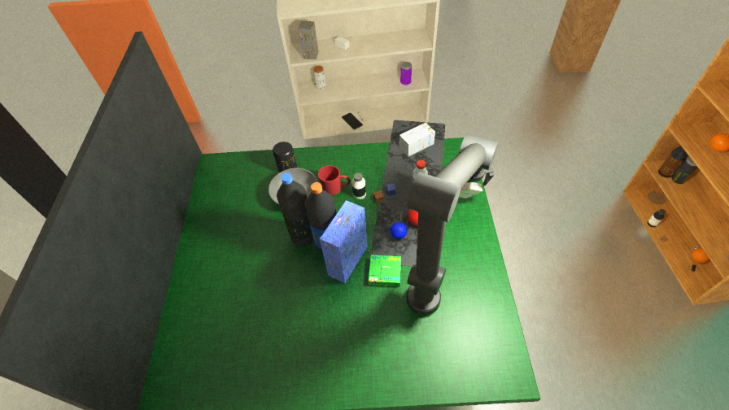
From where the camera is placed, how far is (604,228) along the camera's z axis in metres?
2.394

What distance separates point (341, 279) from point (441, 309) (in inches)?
12.63

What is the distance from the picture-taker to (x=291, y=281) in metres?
1.407

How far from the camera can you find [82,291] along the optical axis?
0.998 meters

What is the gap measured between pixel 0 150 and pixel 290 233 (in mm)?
1684

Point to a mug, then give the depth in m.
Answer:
(330, 175), 1.632 m

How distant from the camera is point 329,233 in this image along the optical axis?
4.086 feet

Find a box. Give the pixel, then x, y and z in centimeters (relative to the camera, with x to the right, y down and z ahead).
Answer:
[416,139], at (19.9, -24.8, 166.2)

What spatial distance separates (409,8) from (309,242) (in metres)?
1.660

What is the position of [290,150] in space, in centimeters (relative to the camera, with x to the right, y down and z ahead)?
(-26.9, -20.0, 160.4)

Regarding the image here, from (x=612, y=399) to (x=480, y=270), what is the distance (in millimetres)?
1051

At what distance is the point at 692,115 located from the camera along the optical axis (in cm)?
207.3

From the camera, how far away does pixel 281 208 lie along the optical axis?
1331 millimetres

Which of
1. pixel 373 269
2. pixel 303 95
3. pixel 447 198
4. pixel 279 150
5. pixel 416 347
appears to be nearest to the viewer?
pixel 447 198

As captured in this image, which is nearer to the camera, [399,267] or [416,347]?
[416,347]

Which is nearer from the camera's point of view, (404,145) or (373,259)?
(373,259)

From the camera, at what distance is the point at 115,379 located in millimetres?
1104

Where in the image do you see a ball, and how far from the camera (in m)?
(398, 230), 1.440 m

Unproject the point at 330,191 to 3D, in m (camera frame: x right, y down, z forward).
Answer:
(-0.122, -0.049, 1.590)

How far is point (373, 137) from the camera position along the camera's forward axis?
113.73 inches
